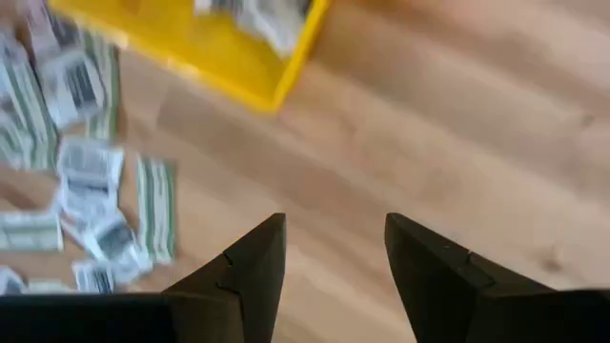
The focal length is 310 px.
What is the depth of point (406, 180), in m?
0.20
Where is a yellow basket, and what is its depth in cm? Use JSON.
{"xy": [197, 43], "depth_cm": 21.5}
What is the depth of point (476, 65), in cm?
18.4
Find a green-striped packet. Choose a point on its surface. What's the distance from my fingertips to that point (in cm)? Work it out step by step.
Where the fingertips would meet: at (339, 224), depth ≈ 10.9 cm
Green-striped packet: at (155, 171), depth ≈ 23.7 cm
Forward = object depth − fingertip depth = 23.7 − 10.9 = 12.8 cm
Right of the fingertips ≈ -12.9 cm
Down from the fingertips ≈ -1.9 cm
Total distance = √(forward² + right² + down²) = √(12.8² + (-12.9)² + (-1.9)²) = 18.3 cm
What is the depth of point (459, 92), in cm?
18.8
